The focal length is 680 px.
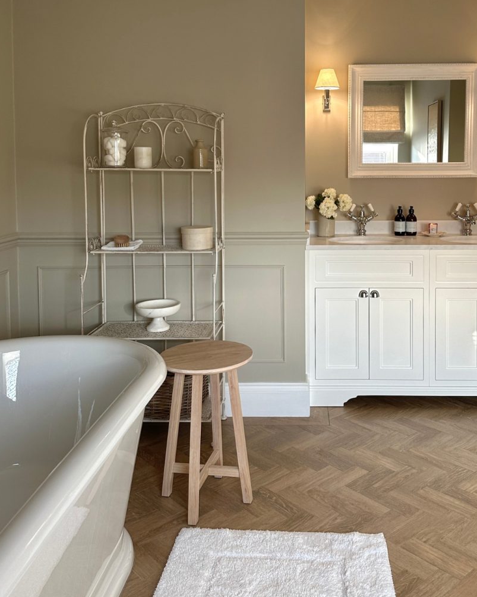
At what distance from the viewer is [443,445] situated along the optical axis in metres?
3.29

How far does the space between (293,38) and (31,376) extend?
2.11 meters

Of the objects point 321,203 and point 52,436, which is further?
point 321,203

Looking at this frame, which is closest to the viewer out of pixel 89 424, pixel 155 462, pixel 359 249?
pixel 89 424

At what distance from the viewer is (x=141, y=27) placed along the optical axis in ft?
11.2

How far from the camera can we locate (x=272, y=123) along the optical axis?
11.4 feet

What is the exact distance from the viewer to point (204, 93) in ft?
11.3

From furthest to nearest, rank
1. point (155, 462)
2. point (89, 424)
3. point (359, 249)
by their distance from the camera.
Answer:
point (359, 249) → point (155, 462) → point (89, 424)

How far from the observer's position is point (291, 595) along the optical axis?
6.94 ft

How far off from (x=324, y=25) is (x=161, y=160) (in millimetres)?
1449

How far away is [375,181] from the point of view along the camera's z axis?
4242 millimetres

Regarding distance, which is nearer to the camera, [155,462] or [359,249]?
[155,462]

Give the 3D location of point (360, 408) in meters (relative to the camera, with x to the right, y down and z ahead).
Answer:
(0.69, 0.62, 3.83)

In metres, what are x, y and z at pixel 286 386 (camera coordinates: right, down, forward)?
(0.26, 0.48, 3.68)

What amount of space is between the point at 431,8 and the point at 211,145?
1.69 meters

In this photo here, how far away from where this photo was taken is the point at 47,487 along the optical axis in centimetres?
135

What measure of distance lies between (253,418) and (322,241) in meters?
1.09

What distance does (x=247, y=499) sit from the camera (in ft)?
8.85

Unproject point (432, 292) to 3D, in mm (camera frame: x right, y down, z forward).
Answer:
(1062, -34, 3698)

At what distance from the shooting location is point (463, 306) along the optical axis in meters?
3.70

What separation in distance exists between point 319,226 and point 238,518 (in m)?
2.10

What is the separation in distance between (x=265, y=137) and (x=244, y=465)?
170cm
